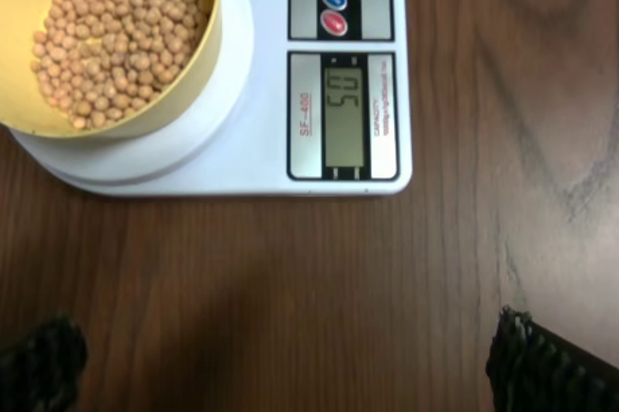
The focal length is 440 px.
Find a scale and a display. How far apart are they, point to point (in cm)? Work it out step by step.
Scale: at (291, 128), depth ≈ 21.6 cm
Display: at (345, 88), depth ≈ 22.0 cm
Offset across the image ≈ 3.4 cm
Depth offset = 22.0 - 21.6 = 0.4 cm
Straight-line distance = √(offset across the image² + depth offset²) = √(3.4² + 0.4²) = 3.4 cm
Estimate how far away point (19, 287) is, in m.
0.238
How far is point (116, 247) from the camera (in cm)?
23.4
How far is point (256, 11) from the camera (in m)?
0.230
